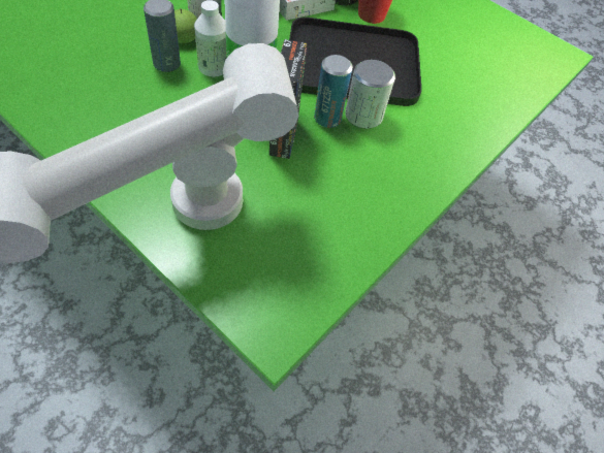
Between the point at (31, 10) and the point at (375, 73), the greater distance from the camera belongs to the point at (31, 10).
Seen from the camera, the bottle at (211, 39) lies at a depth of 97 centimetres.
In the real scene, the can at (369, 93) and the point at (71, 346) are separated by 96 centimetres, point to point.
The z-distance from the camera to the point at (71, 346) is 134 centimetres.
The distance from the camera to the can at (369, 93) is 92 centimetres.
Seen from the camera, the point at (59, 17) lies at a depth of 110 centimetres.
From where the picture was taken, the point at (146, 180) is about 89 centimetres away.
